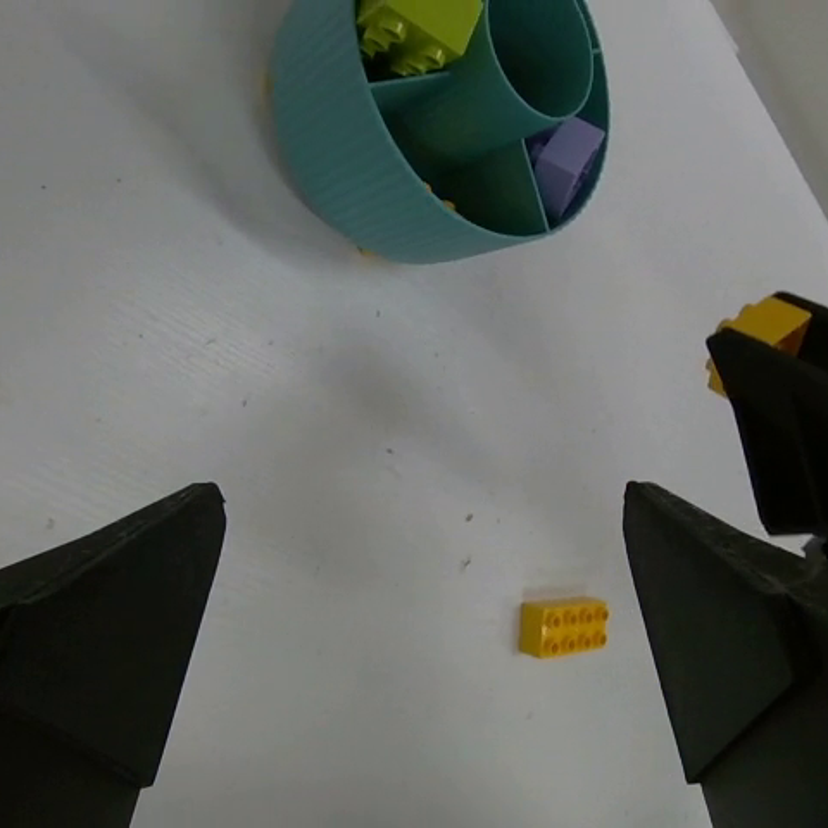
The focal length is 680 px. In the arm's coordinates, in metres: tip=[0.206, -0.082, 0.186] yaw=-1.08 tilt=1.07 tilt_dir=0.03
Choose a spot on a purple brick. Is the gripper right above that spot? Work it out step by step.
Purple brick: at (564, 163)
Spot straight below the gripper: (165, 469)
Offset right in the image ≈ 0.136 m
Offset up in the image ≈ 0.133 m
Image right, in the arm's axes = (cos(yaw), sin(yaw)) = (cos(-1.08), sin(-1.08)) = (0.471, -0.882)
Image up, in the arm's axes = (-sin(yaw), cos(yaw)) = (0.882, 0.471)
Move = offset right × image right + offset up × image up = 0.136 × (0.471, -0.882) + 0.133 × (0.882, 0.471) = (0.181, -0.057) m
New position = tip + move = (0.206, -0.082) + (0.181, -0.057) = (0.387, -0.139) m
Length of the move = √(0.181² + (-0.057)²) = 0.190 m
Lined up (within 0.02 m)? 0.190 ≥ 0.02, so no
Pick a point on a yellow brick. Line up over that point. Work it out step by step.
Yellow brick: at (561, 628)
Spot straight below the gripper: (165, 469)
Offset right in the image ≈ 0.238 m
Offset up in the image ≈ -0.110 m
Image right, in the arm's axes = (cos(yaw), sin(yaw)) = (cos(-1.08), sin(-1.08)) = (0.471, -0.882)
Image up, in the arm's axes = (-sin(yaw), cos(yaw)) = (0.882, 0.471)
Move = offset right × image right + offset up × image up = 0.238 × (0.471, -0.882) + (-0.110) × (0.882, 0.471) = (0.015, -0.262) m
New position = tip + move = (0.206, -0.082) + (0.015, -0.262) = (0.221, -0.344) m
Length of the move = √(0.015² + (-0.262)²) = 0.262 m
Lined up already (within 0.02 m)? 0.262 ≥ 0.02, so no
